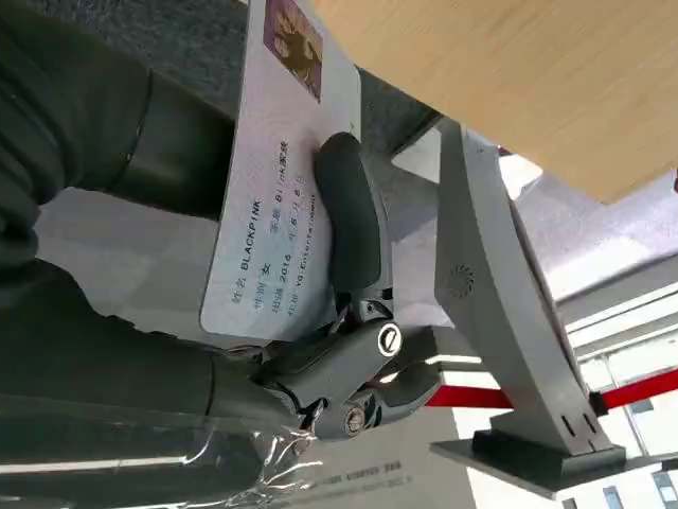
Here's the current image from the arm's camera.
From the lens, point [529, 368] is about 1.05 m away.
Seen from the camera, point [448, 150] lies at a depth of 1.41 m.
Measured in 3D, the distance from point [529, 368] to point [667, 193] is 1.63 m.
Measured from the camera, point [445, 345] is 3.31 m away.
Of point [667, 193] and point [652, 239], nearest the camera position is point [667, 193].
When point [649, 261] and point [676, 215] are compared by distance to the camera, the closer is point [676, 215].
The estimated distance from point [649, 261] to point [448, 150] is 2.30 m.
